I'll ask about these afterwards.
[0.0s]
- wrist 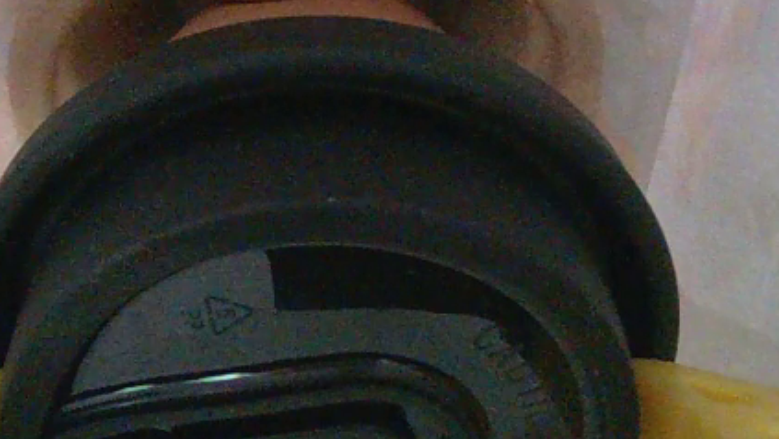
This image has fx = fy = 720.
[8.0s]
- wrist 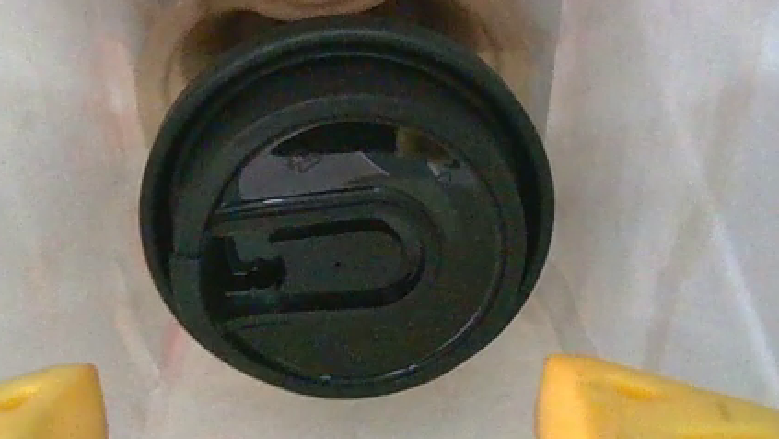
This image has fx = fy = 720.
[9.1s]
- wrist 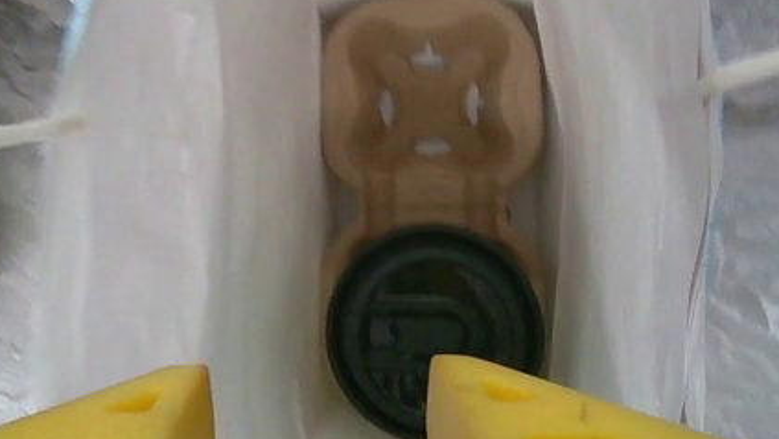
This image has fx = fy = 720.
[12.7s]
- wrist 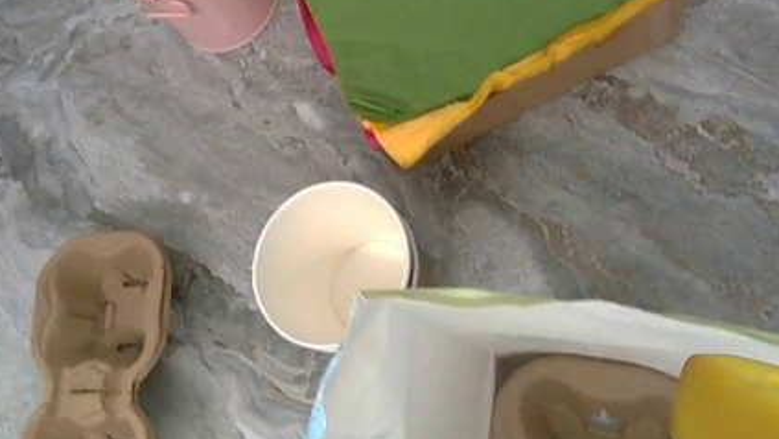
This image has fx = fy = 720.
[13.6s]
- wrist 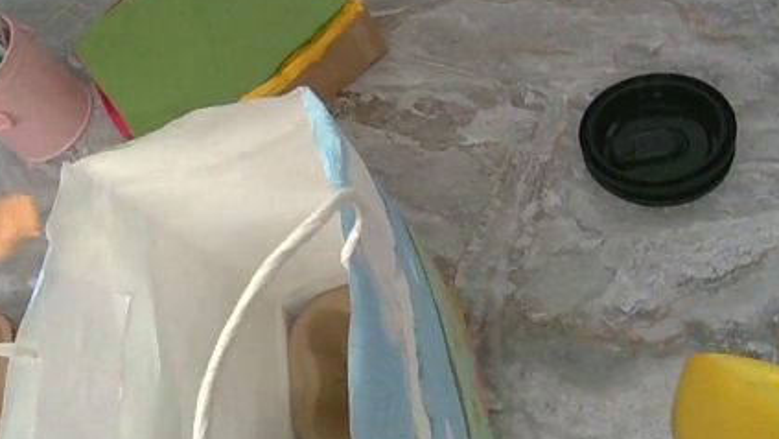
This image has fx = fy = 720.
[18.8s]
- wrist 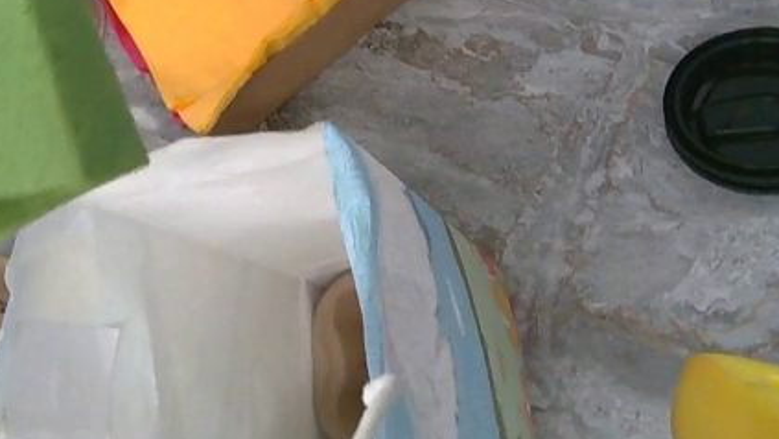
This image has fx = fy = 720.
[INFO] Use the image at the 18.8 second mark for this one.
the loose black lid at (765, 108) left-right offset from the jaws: Right 241 mm.
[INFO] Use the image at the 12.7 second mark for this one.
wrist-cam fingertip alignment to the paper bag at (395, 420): Right 26 mm, down 120 mm.
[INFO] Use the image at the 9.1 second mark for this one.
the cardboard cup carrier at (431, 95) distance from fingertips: 316 mm.
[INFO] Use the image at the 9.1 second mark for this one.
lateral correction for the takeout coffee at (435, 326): Right.
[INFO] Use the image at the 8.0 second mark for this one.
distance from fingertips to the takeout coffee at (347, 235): 55 mm.
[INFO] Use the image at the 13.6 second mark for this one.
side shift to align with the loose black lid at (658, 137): Right 223 mm.
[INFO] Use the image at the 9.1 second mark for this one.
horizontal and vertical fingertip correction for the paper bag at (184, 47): Left 37 mm, up 4 mm.
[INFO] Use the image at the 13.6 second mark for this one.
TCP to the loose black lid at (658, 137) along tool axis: 345 mm.
